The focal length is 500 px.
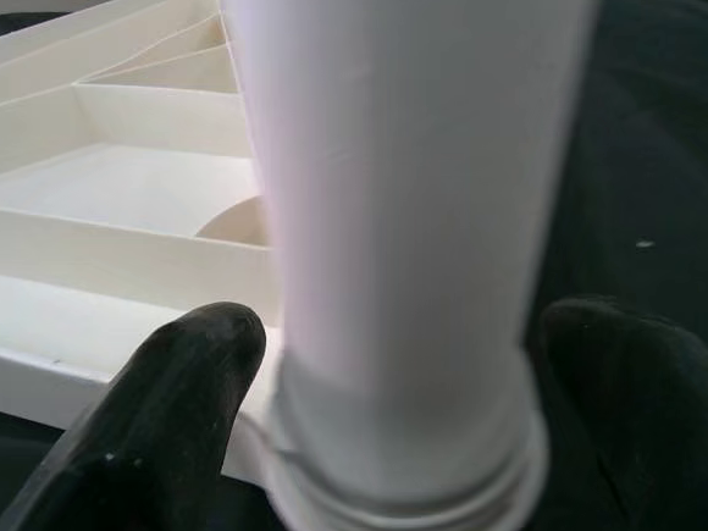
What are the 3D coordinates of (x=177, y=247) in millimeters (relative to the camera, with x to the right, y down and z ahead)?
(-52, -5, 147)

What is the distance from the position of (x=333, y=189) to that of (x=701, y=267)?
0.588 feet

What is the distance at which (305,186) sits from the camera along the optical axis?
0.209 feet

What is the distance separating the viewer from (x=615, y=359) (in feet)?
0.247

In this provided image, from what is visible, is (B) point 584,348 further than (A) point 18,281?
No

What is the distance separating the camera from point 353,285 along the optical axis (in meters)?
0.068

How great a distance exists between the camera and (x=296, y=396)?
0.277 feet

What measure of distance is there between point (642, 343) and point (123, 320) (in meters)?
0.141

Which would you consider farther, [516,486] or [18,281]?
[18,281]

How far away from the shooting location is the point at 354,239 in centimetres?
6.5

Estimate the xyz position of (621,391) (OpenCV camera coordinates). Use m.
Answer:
(0.040, 0.019, 0.074)

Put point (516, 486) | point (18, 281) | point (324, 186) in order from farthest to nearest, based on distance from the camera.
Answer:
1. point (18, 281)
2. point (516, 486)
3. point (324, 186)

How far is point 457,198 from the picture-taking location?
62 millimetres

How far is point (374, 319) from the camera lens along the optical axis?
68 millimetres

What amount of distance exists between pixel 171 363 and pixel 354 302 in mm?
27

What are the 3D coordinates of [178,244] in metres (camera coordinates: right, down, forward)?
(-0.051, -0.006, 0.146)

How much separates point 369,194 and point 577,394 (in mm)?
52

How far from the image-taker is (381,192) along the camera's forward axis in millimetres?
61

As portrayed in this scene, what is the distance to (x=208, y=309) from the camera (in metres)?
0.084

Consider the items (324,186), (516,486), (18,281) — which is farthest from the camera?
(18,281)

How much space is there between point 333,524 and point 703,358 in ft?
0.201

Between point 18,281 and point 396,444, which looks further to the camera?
point 18,281
